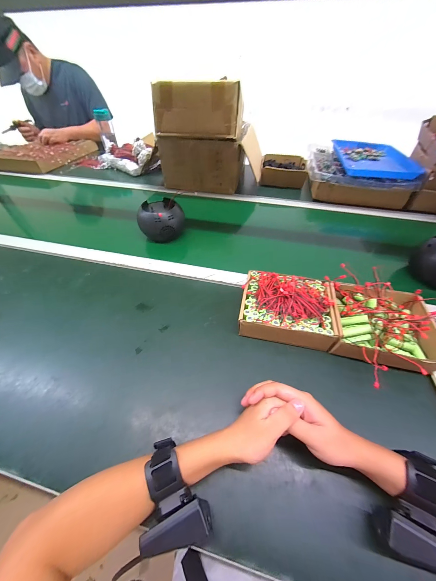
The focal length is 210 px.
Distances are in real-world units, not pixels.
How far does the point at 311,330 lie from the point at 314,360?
6.6 cm

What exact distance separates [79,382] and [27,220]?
4.587ft

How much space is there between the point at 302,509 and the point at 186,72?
200.3cm

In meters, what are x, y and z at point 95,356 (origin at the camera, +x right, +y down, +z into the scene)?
(-0.219, 0.118, 0.372)

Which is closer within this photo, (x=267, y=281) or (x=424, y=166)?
(x=267, y=281)

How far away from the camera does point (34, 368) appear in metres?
0.353

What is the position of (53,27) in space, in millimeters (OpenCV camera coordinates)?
(-800, -1277, 1006)

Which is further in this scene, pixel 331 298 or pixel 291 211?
pixel 291 211

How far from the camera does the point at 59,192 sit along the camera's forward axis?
1334 mm

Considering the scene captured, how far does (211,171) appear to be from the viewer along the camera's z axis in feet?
2.544

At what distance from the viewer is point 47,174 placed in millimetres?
938

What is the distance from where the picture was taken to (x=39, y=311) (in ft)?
1.422

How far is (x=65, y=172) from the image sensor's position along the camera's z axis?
98.1 cm

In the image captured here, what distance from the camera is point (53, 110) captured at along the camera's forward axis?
3.813ft

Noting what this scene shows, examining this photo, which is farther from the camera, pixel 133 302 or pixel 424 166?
pixel 424 166

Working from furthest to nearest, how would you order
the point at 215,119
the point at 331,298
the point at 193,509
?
the point at 215,119, the point at 331,298, the point at 193,509

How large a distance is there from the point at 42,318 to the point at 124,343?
0.189 meters

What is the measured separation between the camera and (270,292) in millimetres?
390

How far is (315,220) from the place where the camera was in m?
0.868

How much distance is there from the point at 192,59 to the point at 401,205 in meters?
1.526

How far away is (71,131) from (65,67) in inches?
11.50

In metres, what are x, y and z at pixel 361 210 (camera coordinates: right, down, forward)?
(0.534, -0.298, 0.772)

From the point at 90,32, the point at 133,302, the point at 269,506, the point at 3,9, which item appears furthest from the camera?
the point at 90,32
